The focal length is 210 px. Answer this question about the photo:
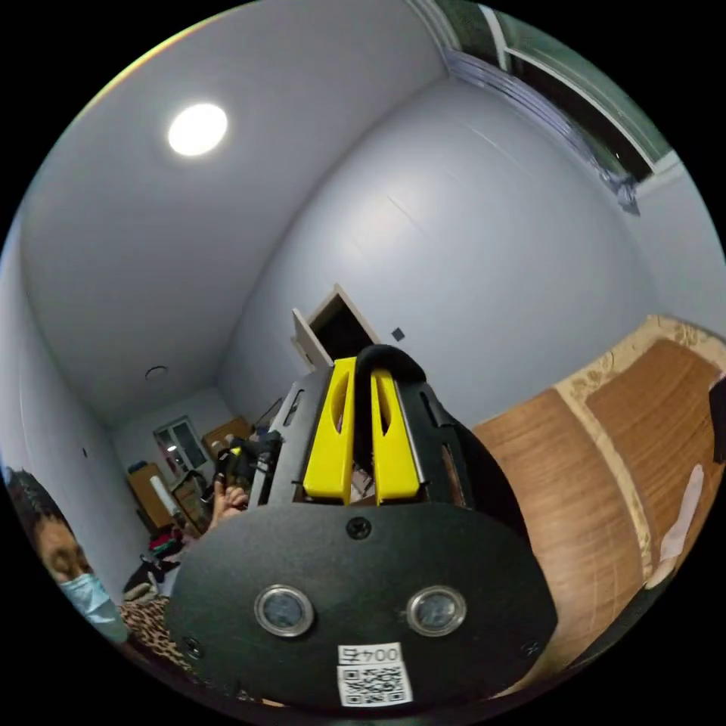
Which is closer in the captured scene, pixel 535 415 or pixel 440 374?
pixel 535 415

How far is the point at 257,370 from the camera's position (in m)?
4.13

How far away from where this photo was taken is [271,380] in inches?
155.65

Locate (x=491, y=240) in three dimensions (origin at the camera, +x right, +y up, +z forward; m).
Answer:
(1.142, 1.167, 1.521)

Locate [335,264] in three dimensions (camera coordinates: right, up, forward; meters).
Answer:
(-0.384, 1.297, 2.439)

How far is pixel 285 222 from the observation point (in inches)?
99.79

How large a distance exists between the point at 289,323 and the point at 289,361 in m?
0.67

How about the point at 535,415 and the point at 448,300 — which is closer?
the point at 535,415

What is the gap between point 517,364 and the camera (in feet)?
5.85

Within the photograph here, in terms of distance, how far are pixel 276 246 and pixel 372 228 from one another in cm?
175.2

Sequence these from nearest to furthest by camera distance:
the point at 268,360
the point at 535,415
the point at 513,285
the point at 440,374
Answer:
1. the point at 535,415
2. the point at 513,285
3. the point at 440,374
4. the point at 268,360

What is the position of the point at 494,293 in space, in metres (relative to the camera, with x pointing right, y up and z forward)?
(1.193, 0.702, 1.686)

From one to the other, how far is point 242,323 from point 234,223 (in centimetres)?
229.1

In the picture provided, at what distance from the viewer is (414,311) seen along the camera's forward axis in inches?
85.02

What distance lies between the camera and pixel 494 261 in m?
1.58

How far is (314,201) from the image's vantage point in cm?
226.4

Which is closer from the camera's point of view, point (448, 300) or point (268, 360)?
point (448, 300)

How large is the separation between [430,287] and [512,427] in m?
1.49

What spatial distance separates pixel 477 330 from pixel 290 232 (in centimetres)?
281.4

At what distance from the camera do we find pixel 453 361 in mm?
2120

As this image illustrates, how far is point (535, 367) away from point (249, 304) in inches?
177.72

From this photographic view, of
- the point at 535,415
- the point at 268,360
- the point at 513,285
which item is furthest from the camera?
the point at 268,360

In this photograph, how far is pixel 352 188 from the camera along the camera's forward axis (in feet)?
6.46
